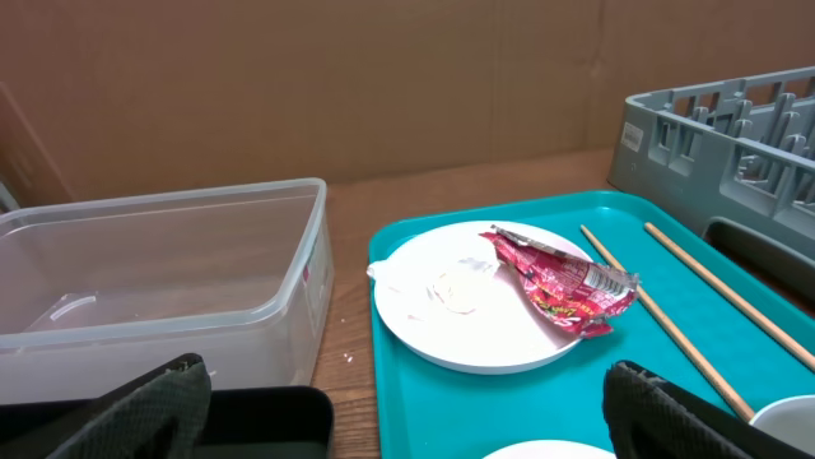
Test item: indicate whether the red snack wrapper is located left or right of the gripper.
Right.
